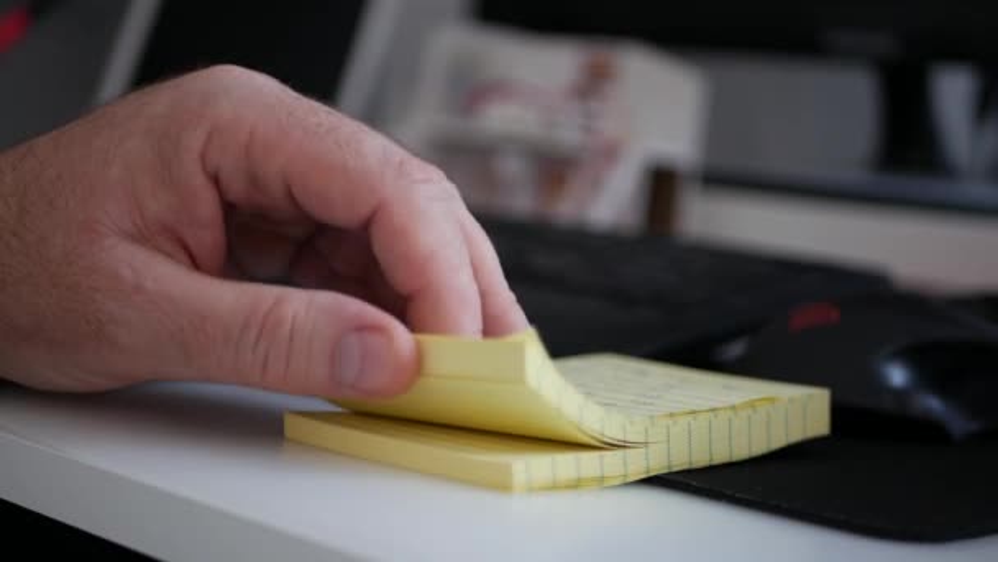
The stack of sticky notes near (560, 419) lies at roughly 0.47 meters from the camera.
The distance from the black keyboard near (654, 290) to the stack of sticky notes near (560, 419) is 0.27 meters.
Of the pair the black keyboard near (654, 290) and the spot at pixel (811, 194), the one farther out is the spot at pixel (811, 194).
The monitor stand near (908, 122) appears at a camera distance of 1.20 meters.
